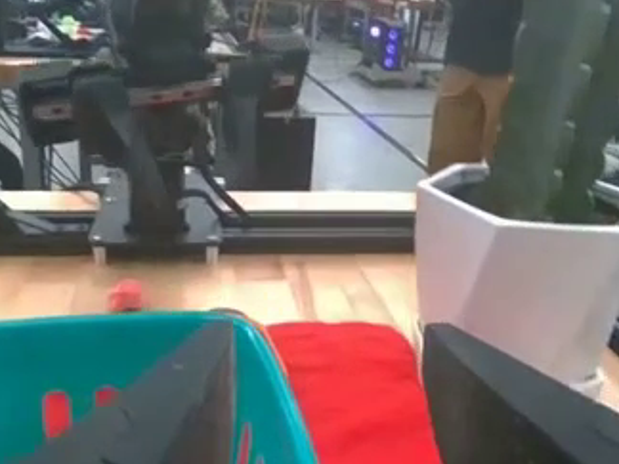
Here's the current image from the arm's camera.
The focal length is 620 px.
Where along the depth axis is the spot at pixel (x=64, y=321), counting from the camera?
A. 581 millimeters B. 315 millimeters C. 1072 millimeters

B

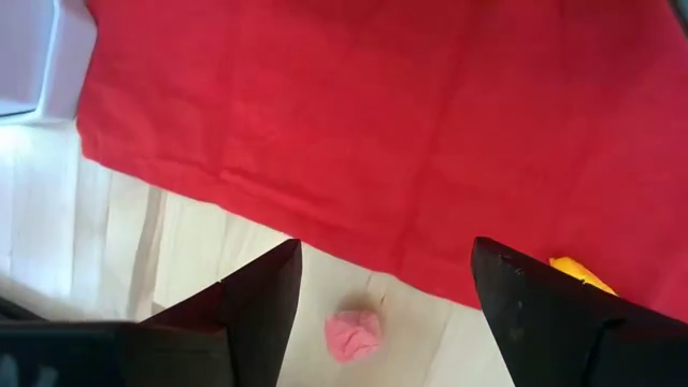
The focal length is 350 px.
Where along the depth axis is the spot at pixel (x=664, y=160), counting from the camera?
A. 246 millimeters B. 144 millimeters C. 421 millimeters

B

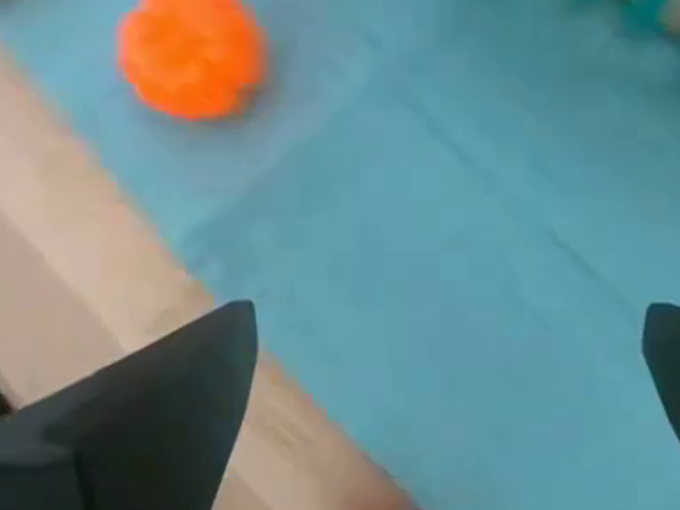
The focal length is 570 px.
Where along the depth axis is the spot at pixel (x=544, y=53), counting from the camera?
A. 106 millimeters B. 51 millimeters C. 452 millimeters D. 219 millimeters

D

